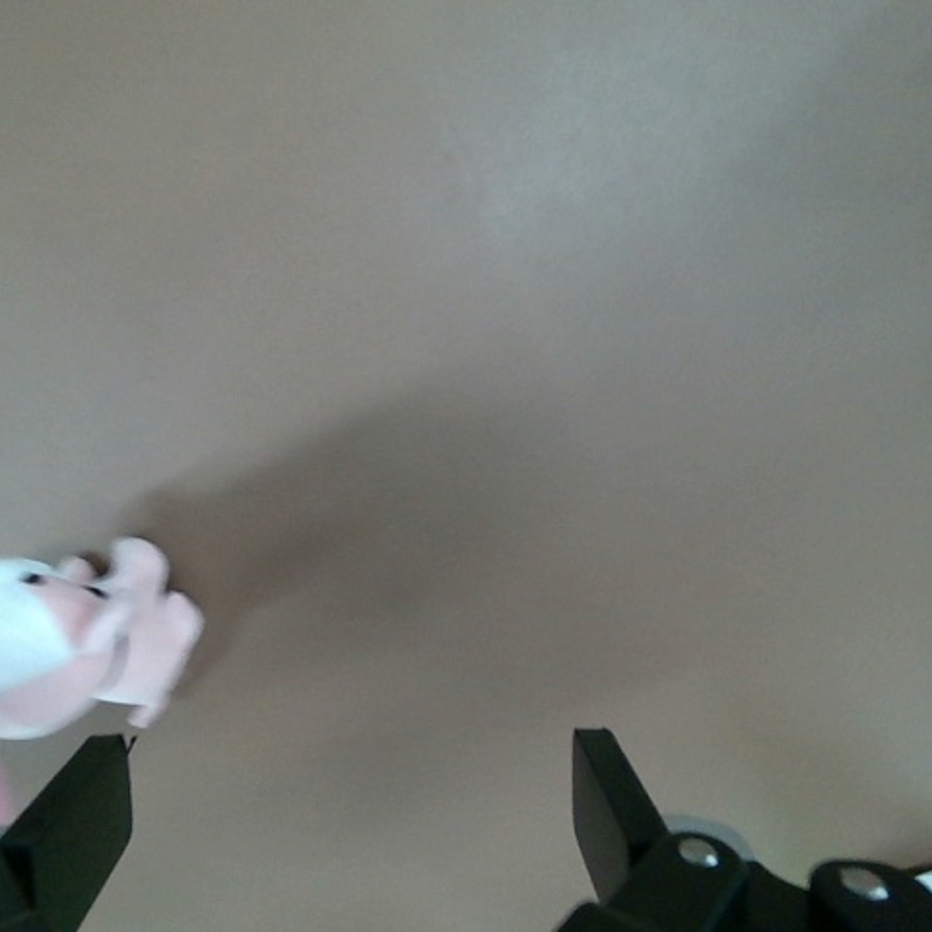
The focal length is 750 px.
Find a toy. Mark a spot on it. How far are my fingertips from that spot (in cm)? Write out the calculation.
Where the fingertips would meet: at (351, 742), depth ≈ 16.4 cm
Toy: at (35, 641), depth ≈ 44.2 cm
Forward = object depth − fingertip depth = 44.2 − 16.4 = 27.8 cm
Right of the fingertips ≈ -20.5 cm
Down from the fingertips ≈ 4.2 cm
Straight-line distance = √(forward² + right² + down²) = √(27.8² + (-20.5)² + 4.2²) = 34.8 cm
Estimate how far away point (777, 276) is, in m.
0.502
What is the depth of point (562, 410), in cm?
53.5
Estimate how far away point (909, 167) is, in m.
0.480
